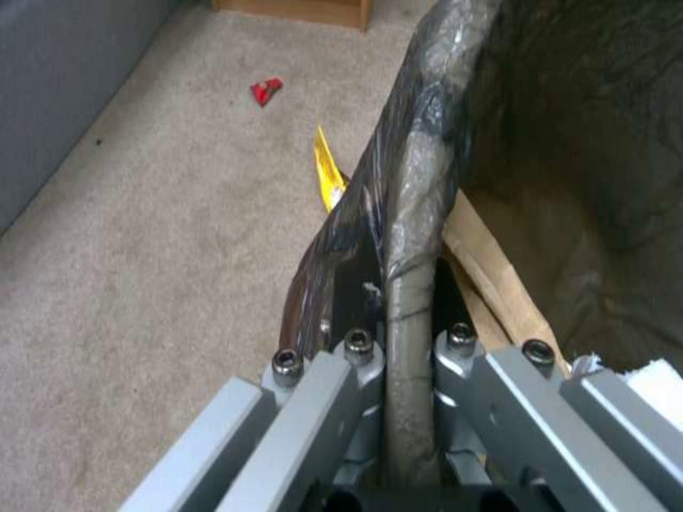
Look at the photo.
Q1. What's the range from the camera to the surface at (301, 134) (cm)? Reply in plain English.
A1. The distance from the camera to the surface at (301, 134) is 64.8 centimeters.

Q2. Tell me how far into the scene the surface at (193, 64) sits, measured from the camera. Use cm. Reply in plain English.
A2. The surface at (193, 64) lies at roughly 75.7 centimeters from the camera.

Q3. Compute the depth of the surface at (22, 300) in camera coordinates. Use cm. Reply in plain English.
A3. The range from the camera to the surface at (22, 300) is 45.7 centimeters.

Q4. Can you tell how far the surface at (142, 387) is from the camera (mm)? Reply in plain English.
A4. The distance from the camera to the surface at (142, 387) is 409 millimeters.

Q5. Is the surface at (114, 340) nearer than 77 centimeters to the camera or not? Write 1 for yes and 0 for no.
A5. 1

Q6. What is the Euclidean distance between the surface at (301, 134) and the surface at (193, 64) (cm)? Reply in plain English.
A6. Going straight from the surface at (301, 134) to the surface at (193, 64) covers 30.9 centimeters.

